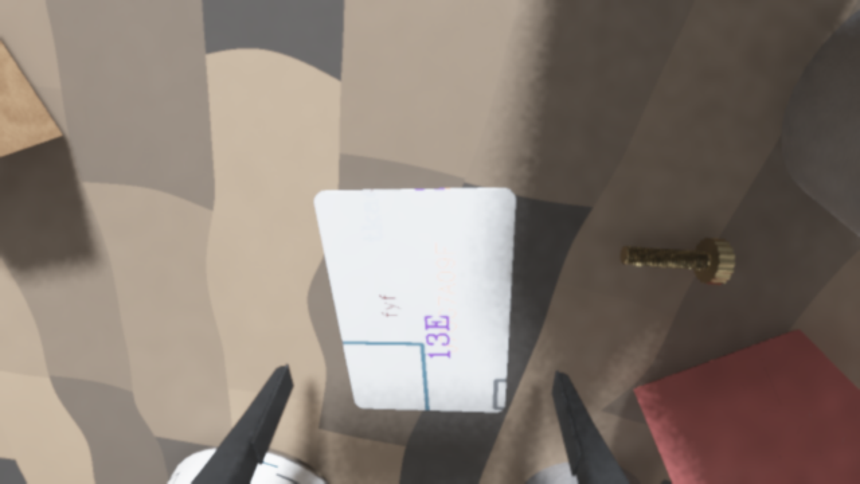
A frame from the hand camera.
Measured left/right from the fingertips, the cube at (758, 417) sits 0.09 meters to the right.
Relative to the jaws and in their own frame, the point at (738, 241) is 0.08 meters to the right, 0.04 meters up and 0.02 meters forward.
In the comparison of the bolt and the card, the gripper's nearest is the card.
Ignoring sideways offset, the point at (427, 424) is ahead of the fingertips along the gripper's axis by 0.02 meters.
